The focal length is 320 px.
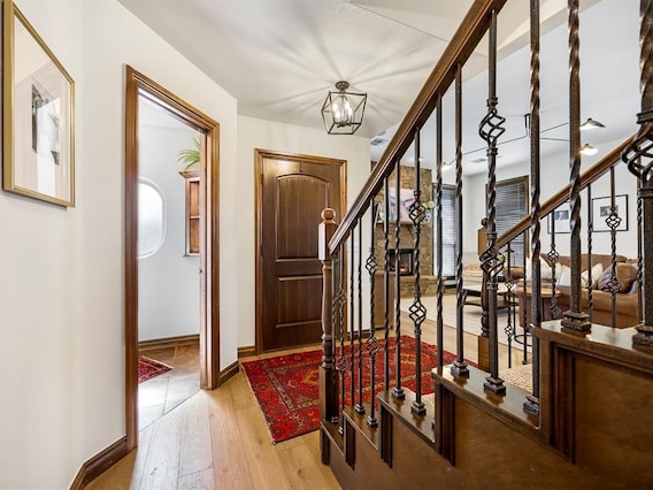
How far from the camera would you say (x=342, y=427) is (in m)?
1.48

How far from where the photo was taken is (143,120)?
314cm

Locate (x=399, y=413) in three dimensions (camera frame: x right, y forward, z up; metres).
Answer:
(0.23, 1.05, -0.54)

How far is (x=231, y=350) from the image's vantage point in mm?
2605

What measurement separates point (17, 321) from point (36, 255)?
0.78 ft

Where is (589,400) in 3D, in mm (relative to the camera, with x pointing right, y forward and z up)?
(452, 570, -269)

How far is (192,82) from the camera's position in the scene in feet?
7.09

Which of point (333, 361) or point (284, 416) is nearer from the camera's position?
point (333, 361)

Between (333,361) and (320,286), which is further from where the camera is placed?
(320,286)

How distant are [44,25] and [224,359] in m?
2.19

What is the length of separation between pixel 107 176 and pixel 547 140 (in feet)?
19.5

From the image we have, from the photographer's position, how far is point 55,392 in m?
1.21

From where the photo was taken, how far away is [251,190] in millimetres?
3020

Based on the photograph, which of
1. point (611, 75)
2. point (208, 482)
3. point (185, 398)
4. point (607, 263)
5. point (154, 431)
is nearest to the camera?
point (208, 482)

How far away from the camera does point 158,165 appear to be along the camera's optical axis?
330 cm

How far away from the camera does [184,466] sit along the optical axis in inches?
60.5

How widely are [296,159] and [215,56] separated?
1.29 meters

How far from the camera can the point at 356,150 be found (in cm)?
360

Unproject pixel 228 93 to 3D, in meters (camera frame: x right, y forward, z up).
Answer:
(-0.80, 2.55, 1.22)

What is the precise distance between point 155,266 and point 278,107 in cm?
203

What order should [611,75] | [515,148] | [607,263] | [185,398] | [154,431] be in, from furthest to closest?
[515,148] > [607,263] > [611,75] > [185,398] > [154,431]

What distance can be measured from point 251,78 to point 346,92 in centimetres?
76

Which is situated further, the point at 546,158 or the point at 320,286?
the point at 546,158
